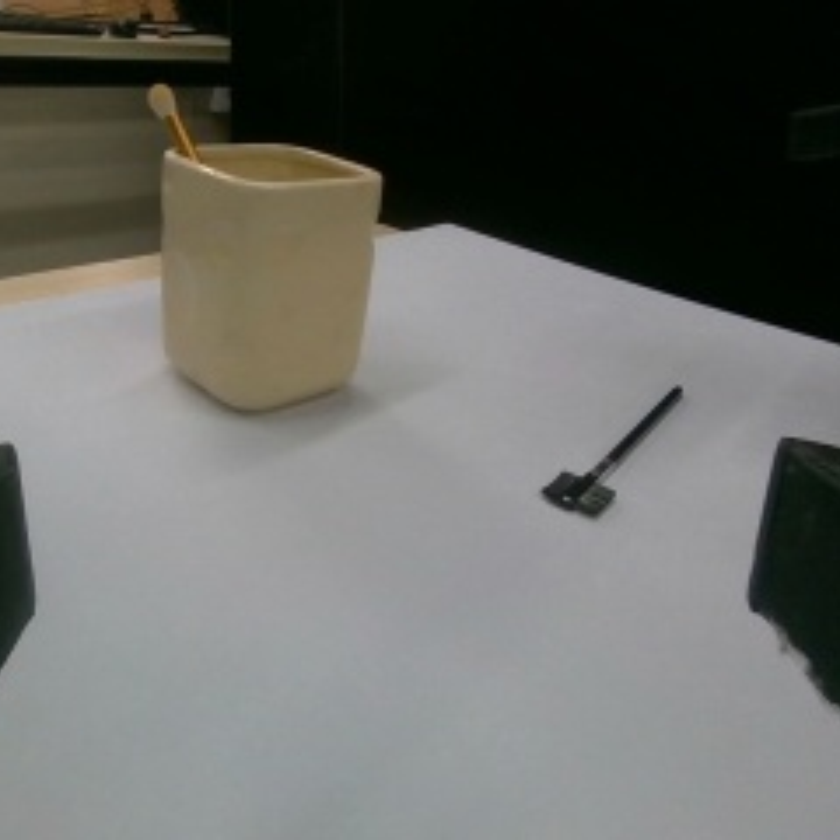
Question: Sweeping across the image from its left edge, which of the brush at 621,453 or the cup at 267,267 would the gripper draw level with first?
Answer: the cup

Question: Does moving the brush at 621,453 a short way to the right in the image take it farther from the cup at 267,267?
Answer: yes

